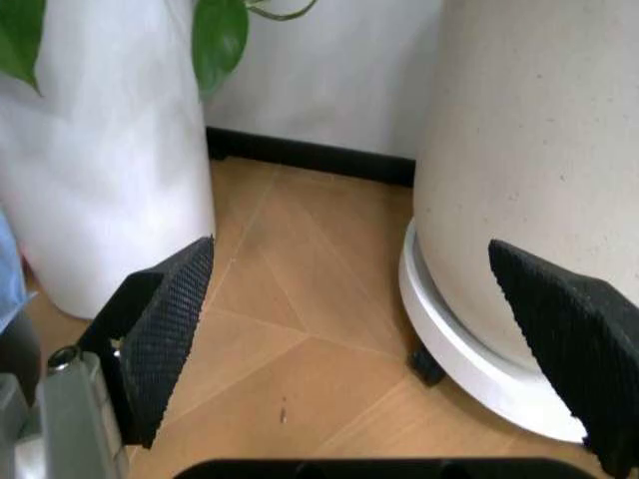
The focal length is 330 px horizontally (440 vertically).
- Please estimate how far the spot at x=595, y=153 lies from the spot at x=162, y=159.
[A] 0.353 meters
[B] 0.540 meters
- [B]
- Is it the spot at x=321, y=120 or the spot at x=595, y=153 that's farther from the camera?
[A] the spot at x=321, y=120
[B] the spot at x=595, y=153
- [A]
- Does the spot at x=466, y=193 appear deeper in the image than the spot at x=166, y=84?
[A] No
[B] Yes
- [A]
